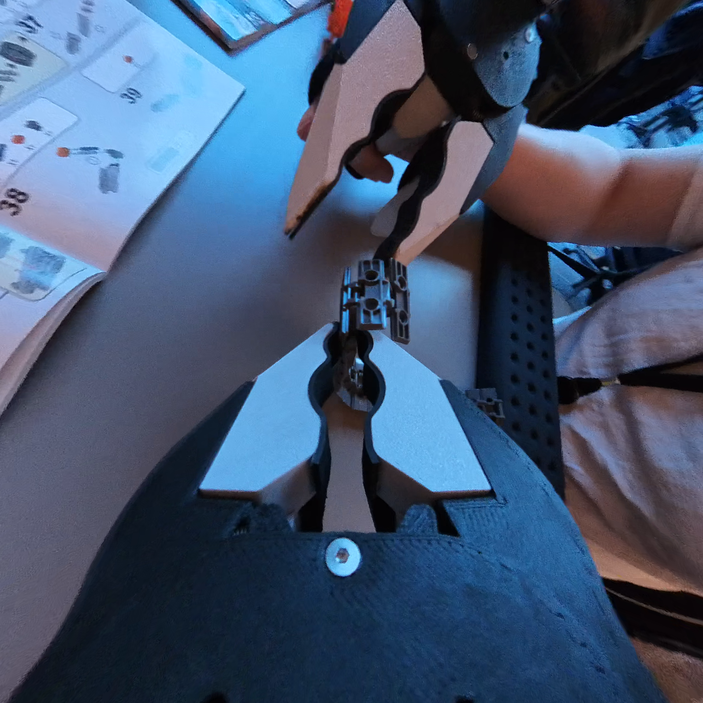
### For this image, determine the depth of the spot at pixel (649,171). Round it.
Around 29 cm

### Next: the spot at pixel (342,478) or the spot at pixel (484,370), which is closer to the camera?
The spot at pixel (342,478)

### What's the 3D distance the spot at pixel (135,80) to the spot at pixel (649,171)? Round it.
Around 44 cm

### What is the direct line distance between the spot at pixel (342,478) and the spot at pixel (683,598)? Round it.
Around 51 cm

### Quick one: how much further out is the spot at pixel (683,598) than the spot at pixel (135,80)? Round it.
Around 18 cm

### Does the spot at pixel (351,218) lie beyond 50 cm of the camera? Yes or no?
No

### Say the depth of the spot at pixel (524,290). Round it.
Around 31 cm

